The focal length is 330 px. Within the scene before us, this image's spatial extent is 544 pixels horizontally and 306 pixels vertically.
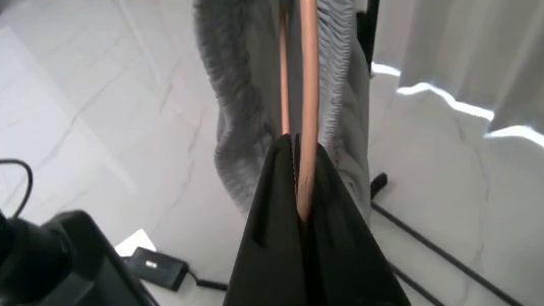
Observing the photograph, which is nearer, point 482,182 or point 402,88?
point 482,182

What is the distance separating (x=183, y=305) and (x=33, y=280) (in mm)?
774

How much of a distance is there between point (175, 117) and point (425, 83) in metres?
1.191

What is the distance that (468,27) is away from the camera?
120.9cm

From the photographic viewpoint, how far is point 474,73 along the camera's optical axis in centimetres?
128.8

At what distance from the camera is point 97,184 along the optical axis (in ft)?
4.620

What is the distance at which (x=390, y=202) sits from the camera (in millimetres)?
1187

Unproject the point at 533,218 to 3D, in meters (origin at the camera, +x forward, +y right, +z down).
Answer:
(1.072, 0.855, 0.213)

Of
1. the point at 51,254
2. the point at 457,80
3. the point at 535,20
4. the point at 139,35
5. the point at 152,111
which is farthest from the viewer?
the point at 139,35

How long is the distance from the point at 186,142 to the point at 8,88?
1.370 metres

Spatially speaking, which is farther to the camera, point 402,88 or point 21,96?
point 21,96

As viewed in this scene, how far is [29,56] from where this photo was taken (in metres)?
2.203

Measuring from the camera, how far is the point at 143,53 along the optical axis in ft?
6.656

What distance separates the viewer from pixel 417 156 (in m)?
1.298

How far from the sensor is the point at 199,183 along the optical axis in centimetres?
135.8

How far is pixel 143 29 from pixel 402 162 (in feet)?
6.150

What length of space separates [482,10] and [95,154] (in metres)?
1.683

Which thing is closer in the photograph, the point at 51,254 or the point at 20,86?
the point at 51,254

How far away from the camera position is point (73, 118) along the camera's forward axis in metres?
1.709

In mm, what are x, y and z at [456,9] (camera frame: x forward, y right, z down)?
(1209, 678, -528)

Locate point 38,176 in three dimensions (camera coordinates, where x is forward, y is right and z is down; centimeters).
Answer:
(147.9, -107.7, 10.8)

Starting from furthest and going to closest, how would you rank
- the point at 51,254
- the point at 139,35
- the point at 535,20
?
the point at 139,35, the point at 535,20, the point at 51,254

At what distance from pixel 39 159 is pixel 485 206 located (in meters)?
1.904
